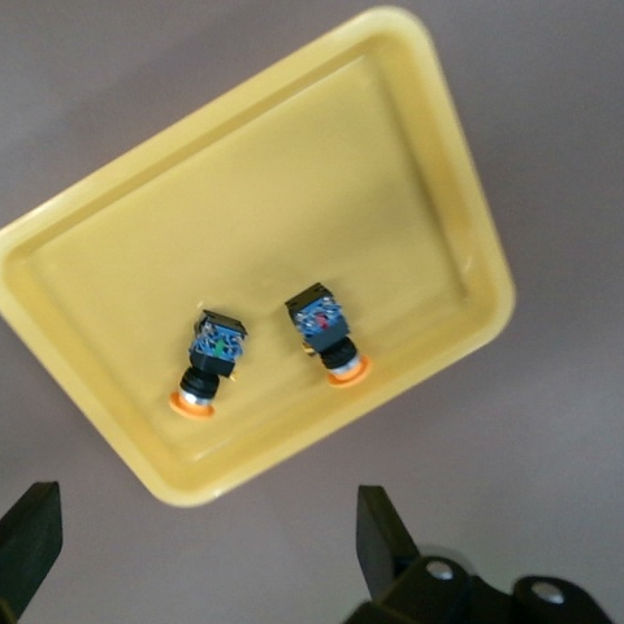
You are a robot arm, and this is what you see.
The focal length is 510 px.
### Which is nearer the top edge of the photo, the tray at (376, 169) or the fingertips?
the tray at (376, 169)

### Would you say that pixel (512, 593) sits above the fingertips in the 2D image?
no

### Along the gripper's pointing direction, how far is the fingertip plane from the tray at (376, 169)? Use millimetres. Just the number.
224

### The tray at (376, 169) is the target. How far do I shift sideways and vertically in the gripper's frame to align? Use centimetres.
10.7 right, 14.1 up

